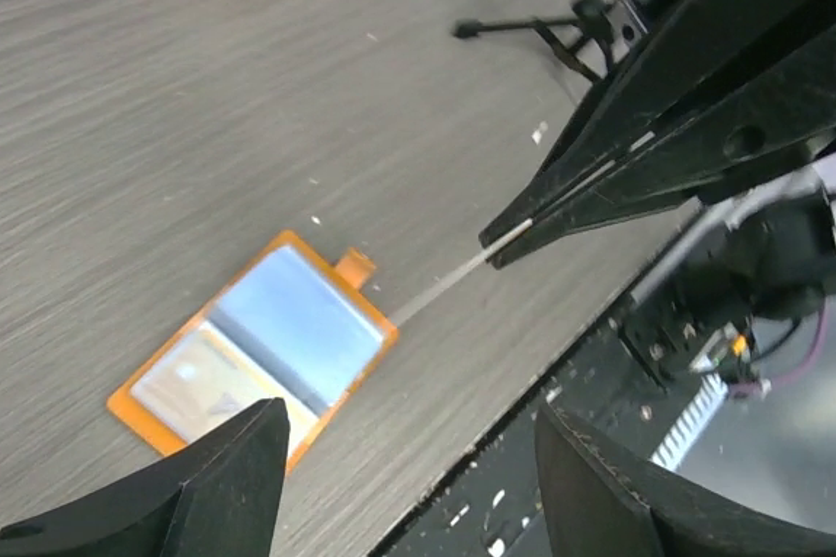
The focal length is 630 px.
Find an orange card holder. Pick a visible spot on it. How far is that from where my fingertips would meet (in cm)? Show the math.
Where the fingertips would meet: at (406, 407), depth: about 14.9 cm
Orange card holder: at (290, 336), depth: about 39.2 cm
Ahead = object depth - fingertip depth = 39.2 - 14.9 = 24.3 cm
Right of the fingertips: about -7.8 cm
Down from the fingertips: about -1.4 cm
Distance = sqrt(ahead^2 + right^2 + down^2) = sqrt(24.3^2 + (-7.8)^2 + (-1.4)^2) = 25.6 cm
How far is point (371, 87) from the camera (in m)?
0.48
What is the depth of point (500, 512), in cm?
43.7
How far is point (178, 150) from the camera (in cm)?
40.2
